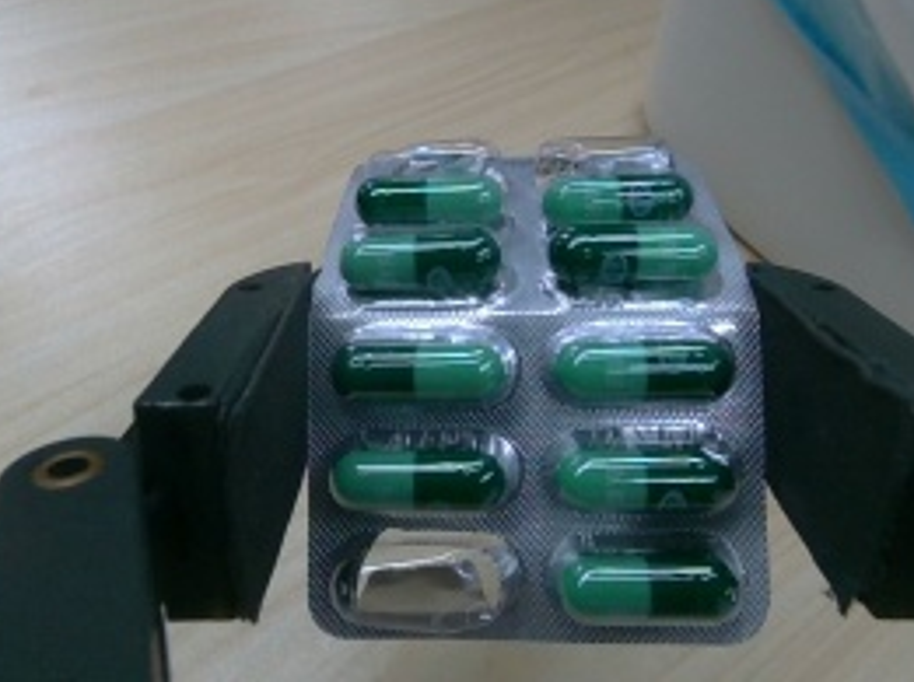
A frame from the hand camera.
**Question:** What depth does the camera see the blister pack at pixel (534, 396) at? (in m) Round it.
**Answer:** 0.09 m

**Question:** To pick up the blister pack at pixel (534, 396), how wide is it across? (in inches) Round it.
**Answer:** 2 in

